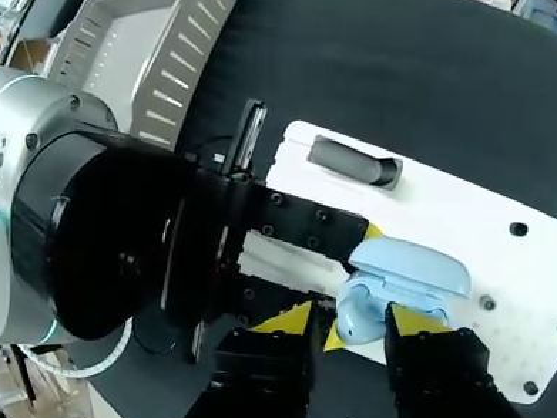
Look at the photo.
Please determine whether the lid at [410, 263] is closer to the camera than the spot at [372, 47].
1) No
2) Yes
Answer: 2)
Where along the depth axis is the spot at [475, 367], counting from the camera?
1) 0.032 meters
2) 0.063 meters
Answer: 2)
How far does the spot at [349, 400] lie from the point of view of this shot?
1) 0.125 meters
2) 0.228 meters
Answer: 2)
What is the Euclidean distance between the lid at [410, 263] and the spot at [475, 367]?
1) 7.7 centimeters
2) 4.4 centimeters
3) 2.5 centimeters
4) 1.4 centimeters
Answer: 2)
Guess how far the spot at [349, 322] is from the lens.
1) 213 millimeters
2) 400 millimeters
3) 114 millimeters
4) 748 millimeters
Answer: 3)
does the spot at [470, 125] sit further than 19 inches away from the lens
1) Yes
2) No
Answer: 2)
